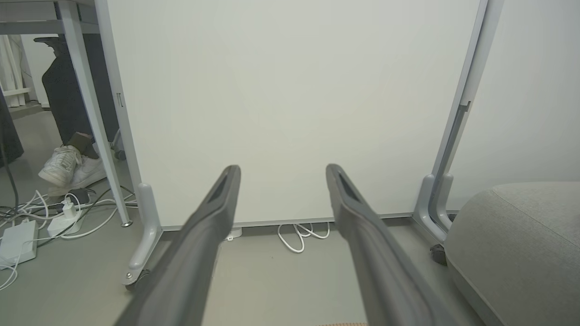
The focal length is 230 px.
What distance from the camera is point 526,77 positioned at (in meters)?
0.692

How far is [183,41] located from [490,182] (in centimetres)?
115.8

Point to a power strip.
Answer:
(20, 235)

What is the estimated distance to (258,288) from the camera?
666mm

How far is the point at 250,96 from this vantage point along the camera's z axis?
2.057 ft

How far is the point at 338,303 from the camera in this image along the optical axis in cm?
63.1

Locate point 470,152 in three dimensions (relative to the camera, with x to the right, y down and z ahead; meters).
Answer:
(0.650, -0.038, 0.800)

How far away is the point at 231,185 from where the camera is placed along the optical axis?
0.089m

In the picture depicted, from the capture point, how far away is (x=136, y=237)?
83.0 centimetres

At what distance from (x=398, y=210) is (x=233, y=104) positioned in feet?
2.338

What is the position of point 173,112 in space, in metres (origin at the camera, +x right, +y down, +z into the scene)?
(-0.320, -0.141, 0.620)

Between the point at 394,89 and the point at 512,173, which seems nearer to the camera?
the point at 394,89

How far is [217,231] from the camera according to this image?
0.080m

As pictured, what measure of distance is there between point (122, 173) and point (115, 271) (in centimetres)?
66.0

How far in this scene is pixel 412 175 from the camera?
2.656ft

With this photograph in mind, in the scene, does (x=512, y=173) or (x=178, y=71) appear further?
(x=512, y=173)

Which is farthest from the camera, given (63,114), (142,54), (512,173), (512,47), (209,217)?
(63,114)

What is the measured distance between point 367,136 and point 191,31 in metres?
0.575
